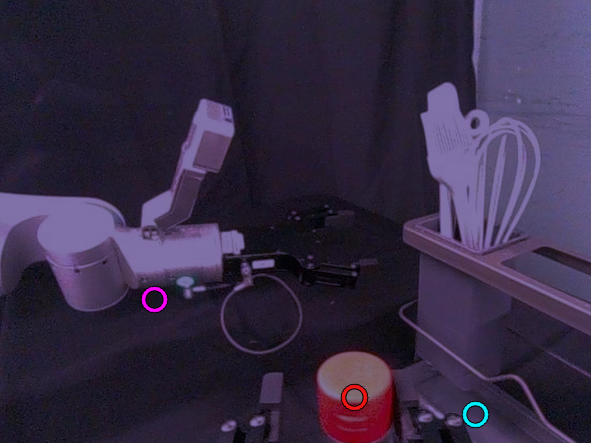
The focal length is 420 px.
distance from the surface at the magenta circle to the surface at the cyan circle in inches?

15.7 inches

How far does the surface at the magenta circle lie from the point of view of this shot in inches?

21.7 inches

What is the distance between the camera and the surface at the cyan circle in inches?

13.0 inches

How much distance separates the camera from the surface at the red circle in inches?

6.2 inches

